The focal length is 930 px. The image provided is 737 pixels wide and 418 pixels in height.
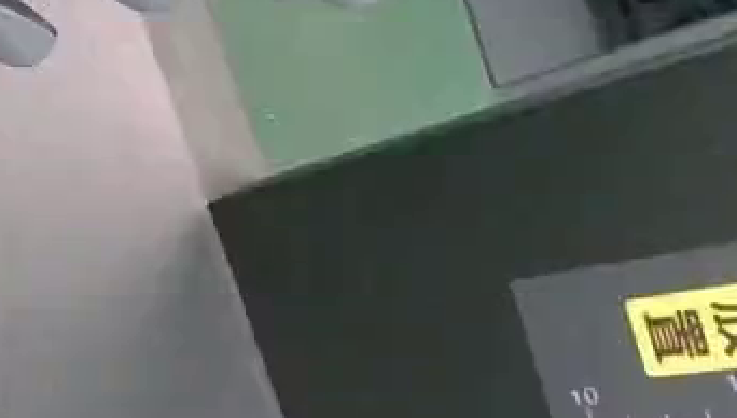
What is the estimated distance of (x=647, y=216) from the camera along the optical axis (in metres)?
0.23

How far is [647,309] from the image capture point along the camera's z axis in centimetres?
23.9

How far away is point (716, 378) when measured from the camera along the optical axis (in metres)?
0.24

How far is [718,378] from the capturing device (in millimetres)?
236

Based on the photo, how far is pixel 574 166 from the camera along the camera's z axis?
0.24 meters

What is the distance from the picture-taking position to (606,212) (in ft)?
0.78

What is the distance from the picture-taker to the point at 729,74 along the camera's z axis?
0.22 metres

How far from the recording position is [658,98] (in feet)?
0.75
